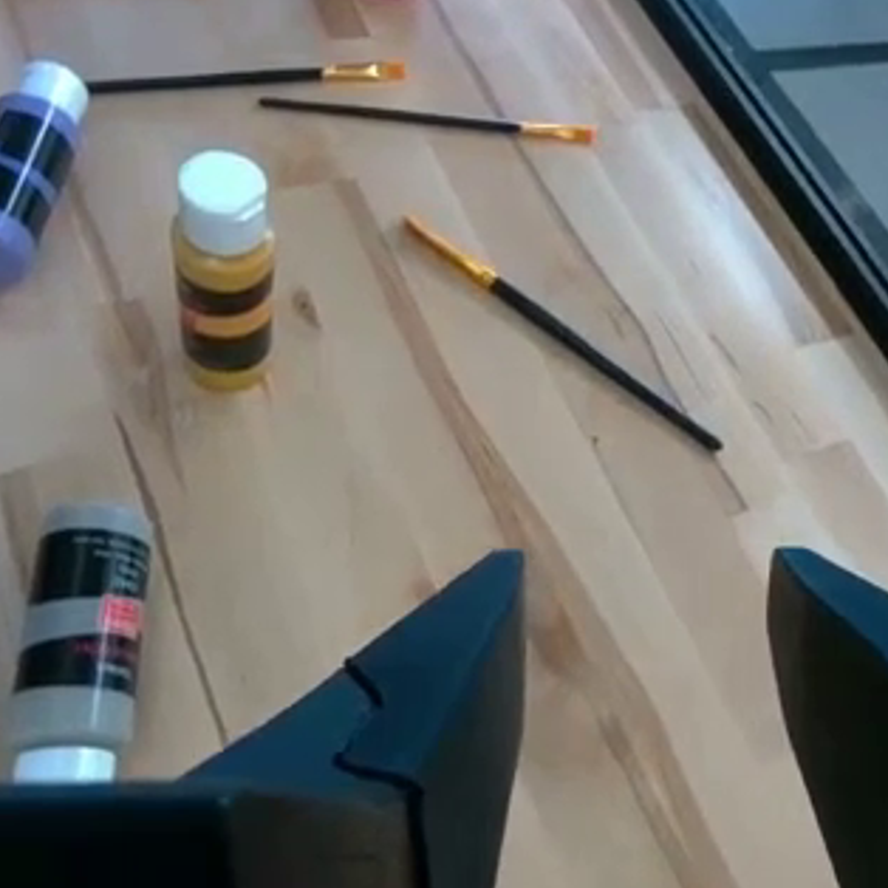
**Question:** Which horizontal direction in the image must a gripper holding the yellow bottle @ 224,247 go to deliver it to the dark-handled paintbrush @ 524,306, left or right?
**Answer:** right

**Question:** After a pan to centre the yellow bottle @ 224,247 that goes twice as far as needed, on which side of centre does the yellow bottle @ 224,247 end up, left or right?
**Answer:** right

